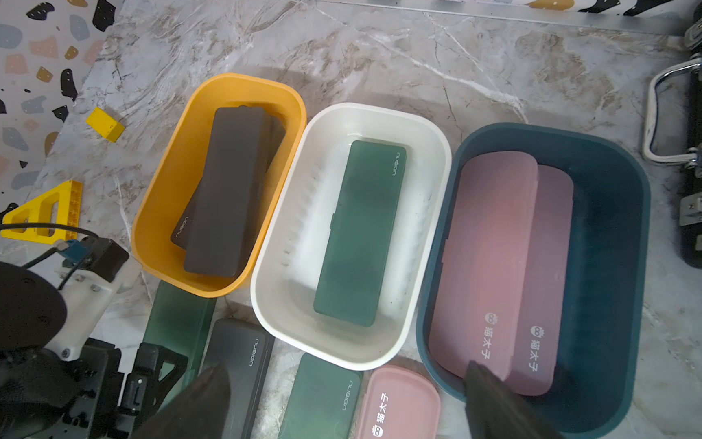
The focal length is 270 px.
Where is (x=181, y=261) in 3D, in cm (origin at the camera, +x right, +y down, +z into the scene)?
(-21.2, 4.9, 33.9)

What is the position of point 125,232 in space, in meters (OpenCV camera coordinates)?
(-0.334, 0.019, 0.401)

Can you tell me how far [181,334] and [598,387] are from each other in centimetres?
42.0

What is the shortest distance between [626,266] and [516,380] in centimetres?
13.3

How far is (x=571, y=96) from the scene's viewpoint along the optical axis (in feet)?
1.113

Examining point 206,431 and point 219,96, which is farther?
point 219,96

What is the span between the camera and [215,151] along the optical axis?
33.6cm

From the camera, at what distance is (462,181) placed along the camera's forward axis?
1.017 ft

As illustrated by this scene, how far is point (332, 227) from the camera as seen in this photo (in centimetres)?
31.6

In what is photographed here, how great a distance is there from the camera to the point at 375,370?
11.36 inches

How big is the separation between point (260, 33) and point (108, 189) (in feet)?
1.103

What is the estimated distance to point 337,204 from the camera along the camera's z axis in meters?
0.322

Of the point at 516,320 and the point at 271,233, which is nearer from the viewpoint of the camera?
the point at 516,320

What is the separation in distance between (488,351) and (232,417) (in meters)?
0.271

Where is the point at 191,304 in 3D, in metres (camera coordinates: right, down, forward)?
(-0.195, 0.096, 0.329)

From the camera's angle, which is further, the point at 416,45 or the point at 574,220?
the point at 416,45

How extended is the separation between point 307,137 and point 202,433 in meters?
0.272

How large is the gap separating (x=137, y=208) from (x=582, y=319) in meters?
0.575

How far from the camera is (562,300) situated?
266mm

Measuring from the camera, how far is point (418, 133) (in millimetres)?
304

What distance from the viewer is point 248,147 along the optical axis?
329 mm

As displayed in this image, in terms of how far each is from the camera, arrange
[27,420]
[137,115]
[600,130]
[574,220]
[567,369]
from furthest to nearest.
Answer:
[137,115] > [600,130] > [574,220] > [567,369] > [27,420]

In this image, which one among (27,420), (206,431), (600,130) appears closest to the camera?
(206,431)
